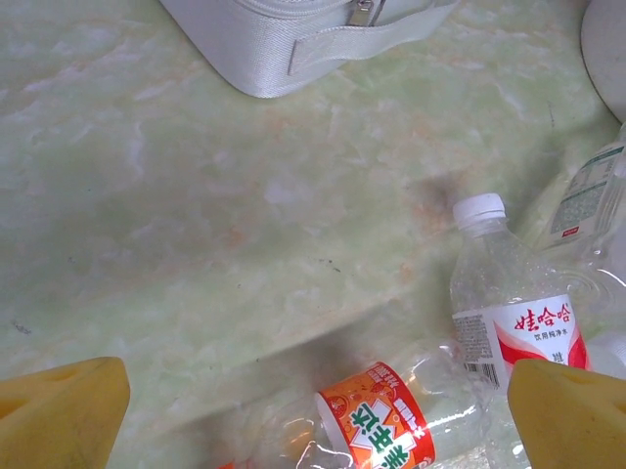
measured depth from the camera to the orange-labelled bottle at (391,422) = 18.8 cm
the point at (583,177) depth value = 29.5 cm
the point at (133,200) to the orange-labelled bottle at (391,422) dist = 20.3 cm
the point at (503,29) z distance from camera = 36.0 cm
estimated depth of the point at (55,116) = 25.4 cm
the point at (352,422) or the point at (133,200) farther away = the point at (133,200)
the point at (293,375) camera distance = 24.1 cm
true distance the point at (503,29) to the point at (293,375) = 36.2 cm
